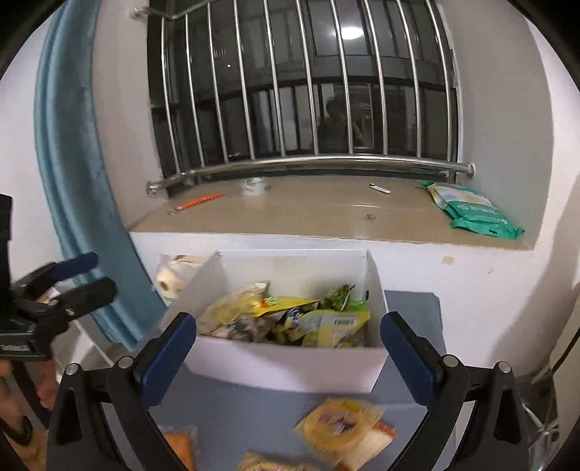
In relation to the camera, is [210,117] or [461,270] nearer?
[461,270]

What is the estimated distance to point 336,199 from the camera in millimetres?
605

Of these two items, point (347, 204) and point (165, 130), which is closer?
point (347, 204)

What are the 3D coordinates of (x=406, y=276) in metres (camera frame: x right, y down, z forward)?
(0.250, 0.055, 0.410)

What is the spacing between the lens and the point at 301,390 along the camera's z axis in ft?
0.87

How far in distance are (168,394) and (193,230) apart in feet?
1.26

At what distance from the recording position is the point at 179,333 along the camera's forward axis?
3.38 inches

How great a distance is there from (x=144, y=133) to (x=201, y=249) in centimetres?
58.4

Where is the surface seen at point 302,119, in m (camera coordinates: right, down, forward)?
(0.066, -0.495, 0.743)

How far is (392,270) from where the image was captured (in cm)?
41.3

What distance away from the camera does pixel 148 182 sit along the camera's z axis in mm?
730

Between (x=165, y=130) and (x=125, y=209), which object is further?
(x=165, y=130)

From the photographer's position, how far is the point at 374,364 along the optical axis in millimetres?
210

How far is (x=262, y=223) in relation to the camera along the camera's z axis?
1.679 feet

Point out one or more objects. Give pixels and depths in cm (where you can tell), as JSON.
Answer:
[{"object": "yellow-green chip bag", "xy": [326, 326], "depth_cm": 26.5}, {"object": "blue curtain", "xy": [73, 181]}, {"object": "roll pack", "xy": [174, 279], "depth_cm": 42.4}, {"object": "green packet", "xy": [471, 210], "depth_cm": 39.3}, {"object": "white box", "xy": [286, 366], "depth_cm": 23.3}, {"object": "orange packet", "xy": [179, 447]}]

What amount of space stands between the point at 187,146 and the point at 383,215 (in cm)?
90.3

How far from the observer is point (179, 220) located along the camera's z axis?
0.60 meters

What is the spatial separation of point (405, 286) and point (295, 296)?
0.776 feet
